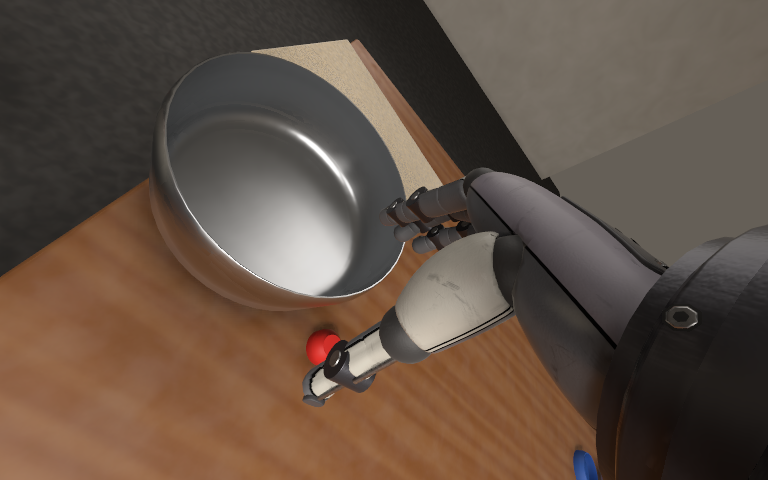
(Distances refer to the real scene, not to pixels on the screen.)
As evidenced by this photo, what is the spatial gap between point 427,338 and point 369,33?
10.664 ft

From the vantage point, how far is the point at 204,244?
12.49 inches

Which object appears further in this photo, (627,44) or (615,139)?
(615,139)

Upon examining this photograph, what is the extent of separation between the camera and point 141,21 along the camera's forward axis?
136.8 cm

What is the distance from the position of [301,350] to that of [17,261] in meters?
1.017

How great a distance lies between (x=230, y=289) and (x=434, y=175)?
0.699 metres

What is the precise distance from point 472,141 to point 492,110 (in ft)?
4.324

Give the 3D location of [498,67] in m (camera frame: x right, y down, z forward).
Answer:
(1.578, -2.377, 4.263)

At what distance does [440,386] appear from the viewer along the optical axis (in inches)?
26.43

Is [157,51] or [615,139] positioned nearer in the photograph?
[157,51]

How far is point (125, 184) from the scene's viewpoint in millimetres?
1131

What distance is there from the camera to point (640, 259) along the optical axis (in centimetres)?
6.2

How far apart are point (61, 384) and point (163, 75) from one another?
4.948 ft

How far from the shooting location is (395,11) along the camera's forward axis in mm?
3291

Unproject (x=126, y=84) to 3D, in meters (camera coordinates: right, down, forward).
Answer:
(-1.034, -0.625, 1.243)

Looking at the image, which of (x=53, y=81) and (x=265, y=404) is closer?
(x=265, y=404)

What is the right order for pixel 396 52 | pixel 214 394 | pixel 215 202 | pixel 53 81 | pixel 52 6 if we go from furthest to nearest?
pixel 396 52, pixel 52 6, pixel 53 81, pixel 215 202, pixel 214 394

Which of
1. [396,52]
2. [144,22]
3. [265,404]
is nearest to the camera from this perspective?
[265,404]

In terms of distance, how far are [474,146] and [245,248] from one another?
139.04 inches

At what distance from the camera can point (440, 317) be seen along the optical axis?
0.270 ft

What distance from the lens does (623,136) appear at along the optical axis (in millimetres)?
4344

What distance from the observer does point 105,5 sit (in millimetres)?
1286

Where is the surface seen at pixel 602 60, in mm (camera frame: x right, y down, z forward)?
(2720, -2234, 3850)
